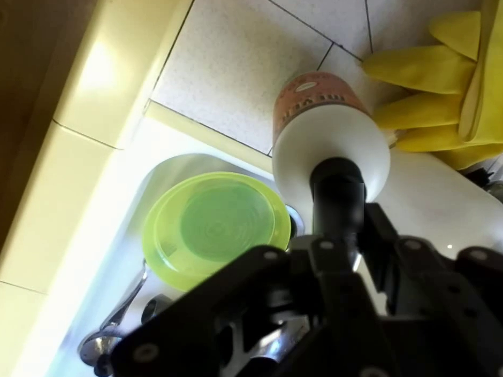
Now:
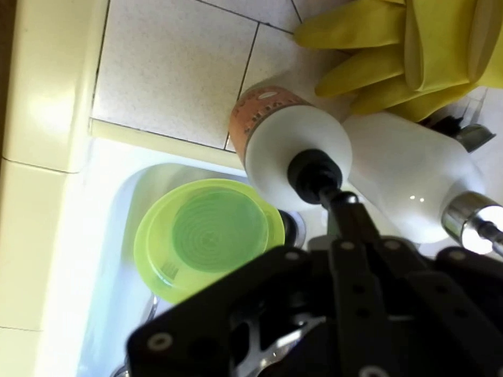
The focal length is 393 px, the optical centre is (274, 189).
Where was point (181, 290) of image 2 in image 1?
[177, 272]
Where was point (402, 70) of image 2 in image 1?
[457, 120]
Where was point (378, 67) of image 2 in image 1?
[436, 113]
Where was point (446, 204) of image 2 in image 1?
hidden
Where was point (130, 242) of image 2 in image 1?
[138, 216]
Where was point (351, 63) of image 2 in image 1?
[411, 102]
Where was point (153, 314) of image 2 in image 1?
[140, 287]
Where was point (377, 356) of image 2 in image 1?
on the gripper
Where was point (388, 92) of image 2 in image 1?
[439, 137]
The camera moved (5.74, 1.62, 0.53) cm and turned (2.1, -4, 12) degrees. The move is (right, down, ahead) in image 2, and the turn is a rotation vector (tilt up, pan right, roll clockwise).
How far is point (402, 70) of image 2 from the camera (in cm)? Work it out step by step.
Match in image 1: (457, 120)
Lens distortion: small
With the camera's turn undone = (457, 120) rotated by (-2.1, 4, -12) degrees = (472, 92)
Parallax in x = 472 - 402 = 70 px
Pixels from centre = 472 - 274 = 198 px
Depth = (focal length × move right - pixels from centre × move ahead) / parallax = (393 × 5.74 - 198 × 0.53) / 70 = (2255.82 - 104.94) / 70 = 2150.88 / 70 = 30.7 cm
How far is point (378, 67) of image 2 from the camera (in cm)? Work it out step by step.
Match in image 1: (436, 113)
Lens distortion: small
With the camera's turn undone = (436, 113) rotated by (-2.1, 4, -12) degrees = (449, 90)
Parallax in x = 449 - 378 = 71 px
Pixels from centre = 449 - 274 = 175 px
Depth = (focal length × move right - pixels from centre × move ahead) / parallax = (393 × 5.74 - 175 × 0.53) / 71 = (2255.82 - 92.75) / 71 = 2163.07 / 71 = 30.5 cm
